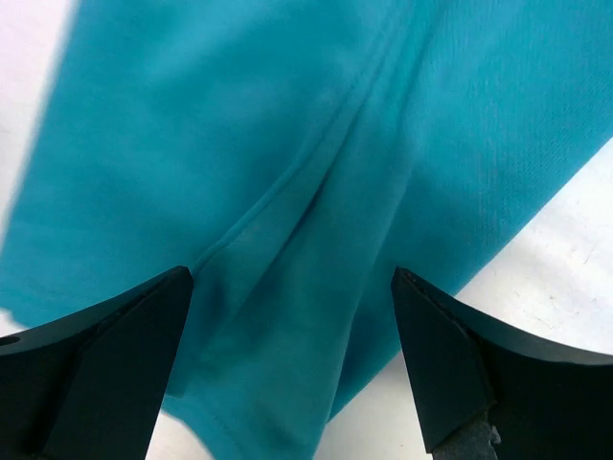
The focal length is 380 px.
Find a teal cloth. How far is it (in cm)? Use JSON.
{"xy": [290, 149], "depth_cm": 14.4}
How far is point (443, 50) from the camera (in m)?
0.124
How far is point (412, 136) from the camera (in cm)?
13.6
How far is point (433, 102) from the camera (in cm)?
13.1
